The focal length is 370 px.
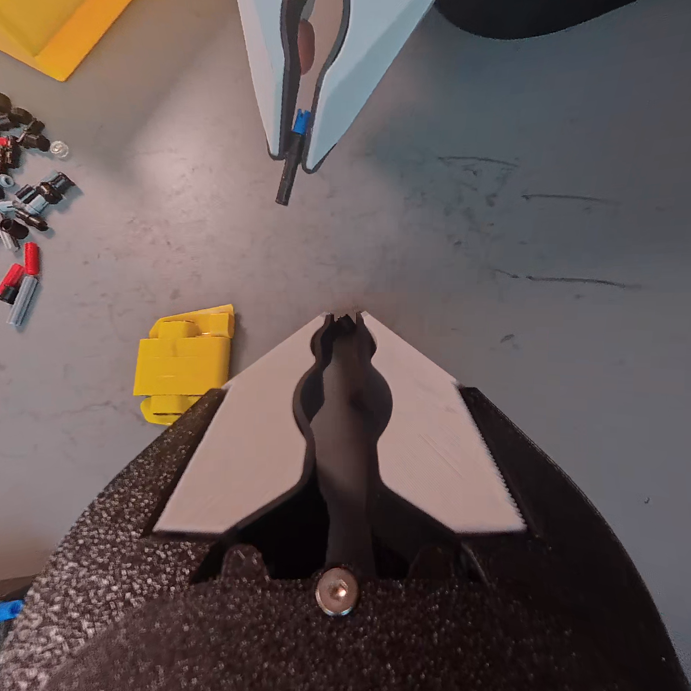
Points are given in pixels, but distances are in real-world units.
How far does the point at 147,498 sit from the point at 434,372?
0.073 metres

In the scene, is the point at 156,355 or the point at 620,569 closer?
the point at 620,569

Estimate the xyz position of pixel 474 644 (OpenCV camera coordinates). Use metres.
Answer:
(0.016, 0.038, 0.046)

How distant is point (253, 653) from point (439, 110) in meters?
0.204

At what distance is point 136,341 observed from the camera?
165mm

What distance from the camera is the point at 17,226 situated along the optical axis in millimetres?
181

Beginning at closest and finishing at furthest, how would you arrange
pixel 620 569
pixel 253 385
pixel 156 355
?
pixel 620 569, pixel 253 385, pixel 156 355

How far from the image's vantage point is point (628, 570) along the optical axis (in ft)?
0.187

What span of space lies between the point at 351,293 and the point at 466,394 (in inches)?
3.12

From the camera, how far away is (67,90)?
20.4cm

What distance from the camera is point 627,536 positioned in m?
0.126

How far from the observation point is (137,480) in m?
0.071

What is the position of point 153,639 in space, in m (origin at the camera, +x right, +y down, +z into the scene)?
(-0.024, 0.037, 0.046)

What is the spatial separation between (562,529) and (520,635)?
2.3 centimetres

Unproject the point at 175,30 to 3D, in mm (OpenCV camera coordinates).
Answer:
(-91, -168, 205)

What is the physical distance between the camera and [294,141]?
0.432ft

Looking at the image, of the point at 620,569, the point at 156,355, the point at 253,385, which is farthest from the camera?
the point at 156,355

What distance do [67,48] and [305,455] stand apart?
251 millimetres

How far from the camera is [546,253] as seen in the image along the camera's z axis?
15.4 cm

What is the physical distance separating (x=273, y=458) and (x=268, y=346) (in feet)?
0.284

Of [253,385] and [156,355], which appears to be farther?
[156,355]

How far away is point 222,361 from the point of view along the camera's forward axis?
0.151 meters
